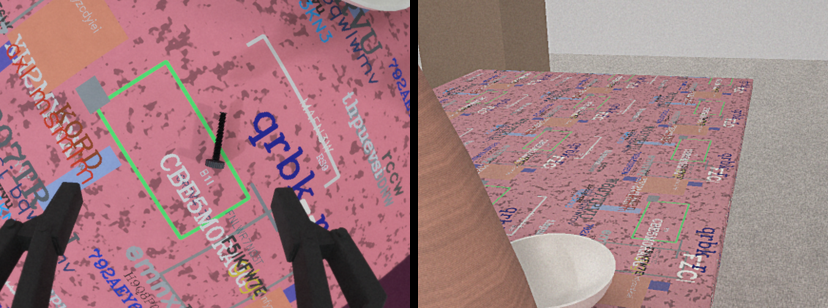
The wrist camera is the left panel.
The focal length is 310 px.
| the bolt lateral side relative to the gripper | right |
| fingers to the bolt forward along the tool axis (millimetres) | 53 |
